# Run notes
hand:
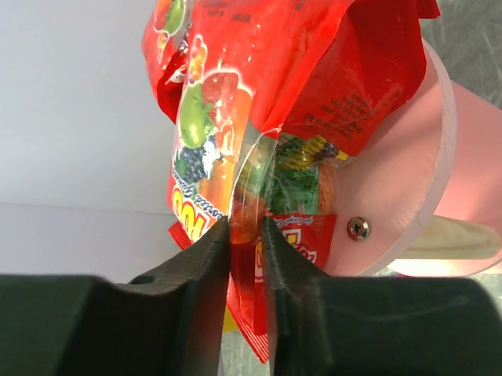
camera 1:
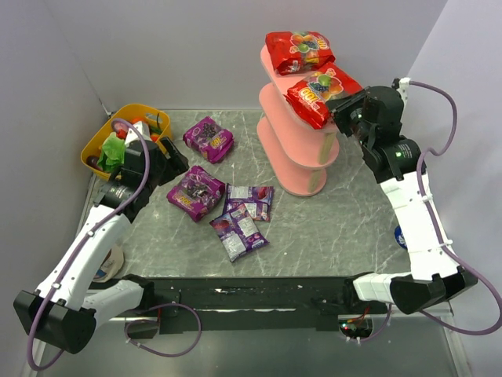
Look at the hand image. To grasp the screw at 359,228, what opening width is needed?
1.1 cm
